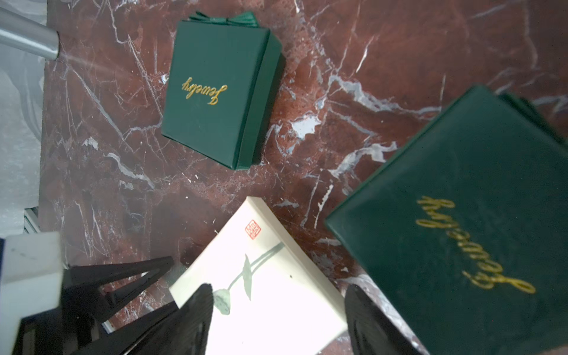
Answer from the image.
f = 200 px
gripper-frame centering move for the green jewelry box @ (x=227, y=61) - 0.034 m left / 0.094 m up
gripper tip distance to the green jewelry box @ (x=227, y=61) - 0.133 m
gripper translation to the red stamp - 0.016 m left / 0.004 m up / 0.037 m forward
